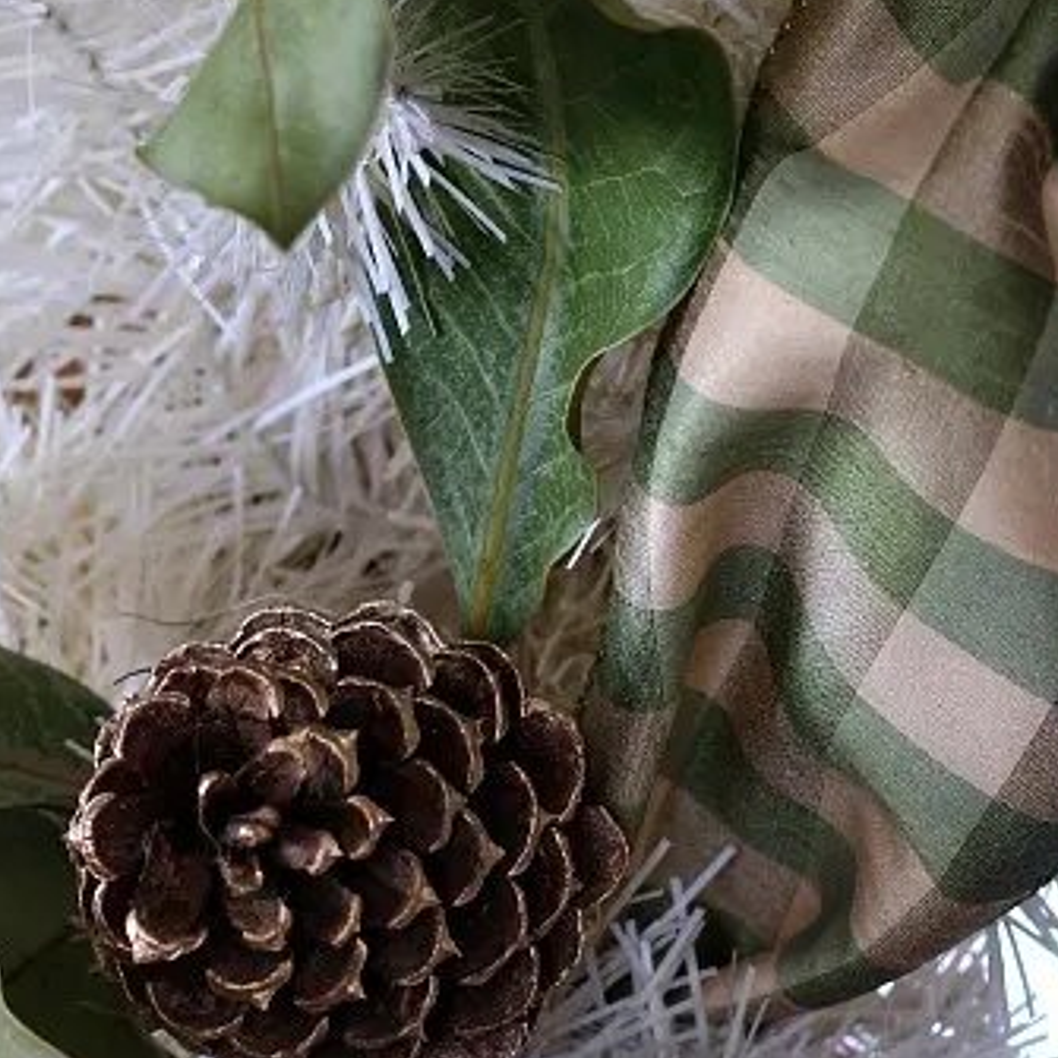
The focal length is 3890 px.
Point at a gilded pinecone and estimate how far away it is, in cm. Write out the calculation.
Position in the image: (342, 854)
Edge pixels: (77, 810), (607, 892)
Size in pixels = √((607 - 77)² + (892 - 810)²) = 536 px
True size ≈ 6.1 cm
Distance = focal length · true size / size in pixels = 3890 · 6.1 / 536 = 44.3 cm
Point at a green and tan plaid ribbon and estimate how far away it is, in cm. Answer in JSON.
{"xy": [945, 443], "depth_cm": 43.6}
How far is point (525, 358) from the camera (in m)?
0.457
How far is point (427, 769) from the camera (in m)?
0.442
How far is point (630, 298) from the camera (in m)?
0.443
